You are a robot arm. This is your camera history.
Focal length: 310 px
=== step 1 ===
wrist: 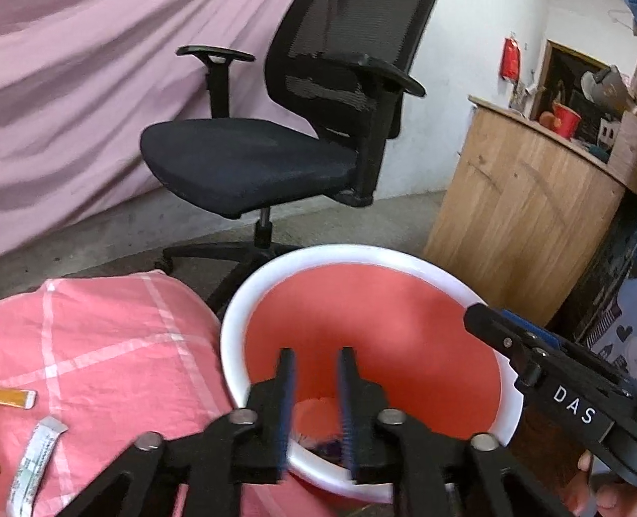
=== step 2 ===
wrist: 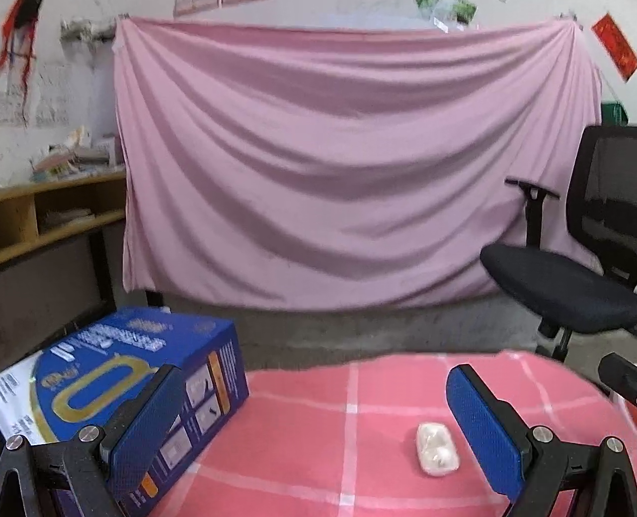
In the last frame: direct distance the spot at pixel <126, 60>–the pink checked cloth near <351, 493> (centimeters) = 131.2
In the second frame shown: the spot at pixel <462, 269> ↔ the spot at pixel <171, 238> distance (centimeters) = 99.1
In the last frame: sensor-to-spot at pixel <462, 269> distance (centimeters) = 97.0
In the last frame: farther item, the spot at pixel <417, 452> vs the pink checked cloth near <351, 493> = spot at pixel <417, 452>
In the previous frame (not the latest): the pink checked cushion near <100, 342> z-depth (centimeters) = 17.6
